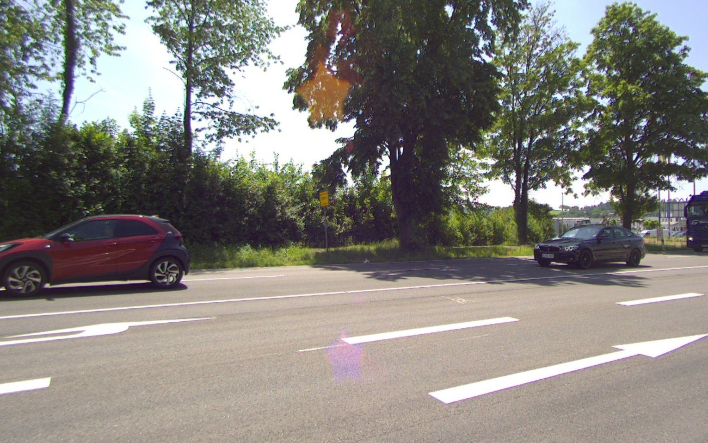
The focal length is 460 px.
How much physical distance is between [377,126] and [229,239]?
8184 millimetres

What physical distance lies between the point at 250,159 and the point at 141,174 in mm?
6967

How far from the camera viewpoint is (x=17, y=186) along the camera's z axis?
1664 cm

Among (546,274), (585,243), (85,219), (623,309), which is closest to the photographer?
(623,309)

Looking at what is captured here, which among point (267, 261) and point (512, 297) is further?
point (267, 261)

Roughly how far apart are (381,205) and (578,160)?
2036 cm

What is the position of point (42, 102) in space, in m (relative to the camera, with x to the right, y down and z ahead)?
(-12.49, -4.59, 18.17)

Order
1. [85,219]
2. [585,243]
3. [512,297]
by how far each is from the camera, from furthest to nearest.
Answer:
[85,219] > [585,243] > [512,297]

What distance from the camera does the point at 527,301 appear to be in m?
8.38

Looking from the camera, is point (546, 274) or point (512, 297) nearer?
point (512, 297)

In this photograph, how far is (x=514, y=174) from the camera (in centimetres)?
3698

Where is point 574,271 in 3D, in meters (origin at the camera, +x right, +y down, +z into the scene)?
(6.43, 1.42, 13.32)

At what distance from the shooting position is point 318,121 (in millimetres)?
23797

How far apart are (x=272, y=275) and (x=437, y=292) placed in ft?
15.2

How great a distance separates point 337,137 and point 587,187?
29719 mm

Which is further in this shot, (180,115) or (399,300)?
(180,115)

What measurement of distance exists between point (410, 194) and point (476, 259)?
5708 mm

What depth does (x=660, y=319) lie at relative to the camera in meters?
6.94

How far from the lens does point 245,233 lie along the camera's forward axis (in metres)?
21.1

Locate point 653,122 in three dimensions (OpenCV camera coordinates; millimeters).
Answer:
(23652, -7475, 35950)

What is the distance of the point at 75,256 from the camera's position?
341 inches

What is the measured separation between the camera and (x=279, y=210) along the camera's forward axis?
22.2 meters

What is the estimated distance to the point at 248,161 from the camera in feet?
82.7
